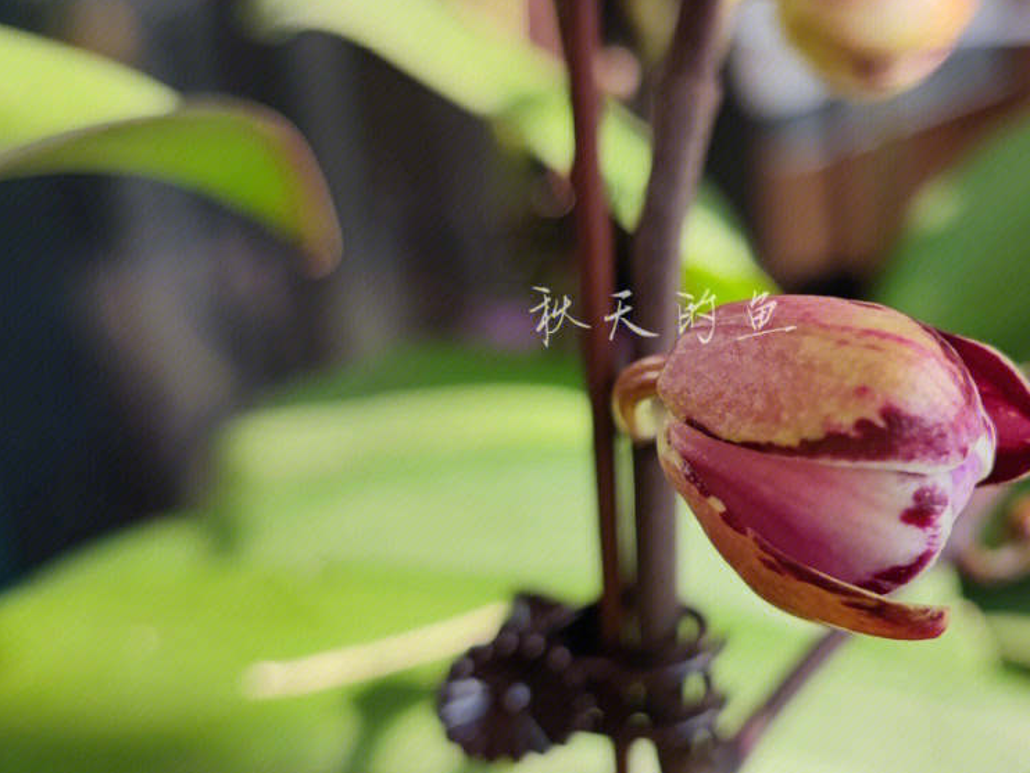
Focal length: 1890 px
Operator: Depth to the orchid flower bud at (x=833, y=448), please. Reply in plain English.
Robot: I'd estimate 12 cm.
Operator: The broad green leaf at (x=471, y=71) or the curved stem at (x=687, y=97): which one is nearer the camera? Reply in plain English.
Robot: The curved stem, I think.
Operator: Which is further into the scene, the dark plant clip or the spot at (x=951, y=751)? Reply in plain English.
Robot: My answer is the spot at (x=951, y=751).
